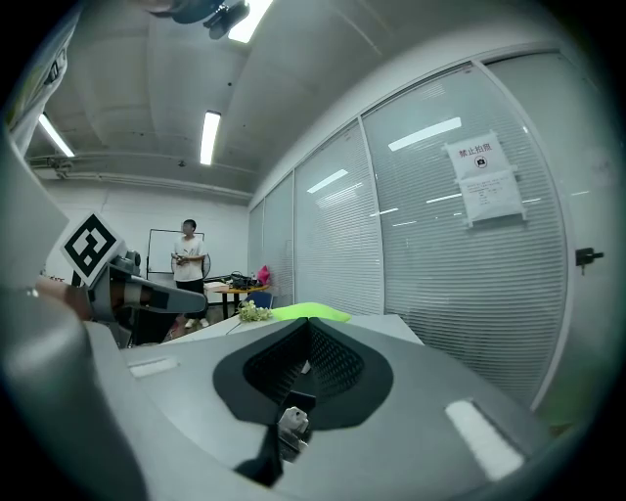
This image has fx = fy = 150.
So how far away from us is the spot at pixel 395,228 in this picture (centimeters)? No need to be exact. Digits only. 84
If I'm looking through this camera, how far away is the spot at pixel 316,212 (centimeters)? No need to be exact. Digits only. 145
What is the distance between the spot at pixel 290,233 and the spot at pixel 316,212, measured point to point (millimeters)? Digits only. 503
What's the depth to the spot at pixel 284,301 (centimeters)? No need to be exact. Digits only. 185
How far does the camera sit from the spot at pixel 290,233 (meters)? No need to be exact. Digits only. 1.81
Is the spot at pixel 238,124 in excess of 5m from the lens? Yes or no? No.
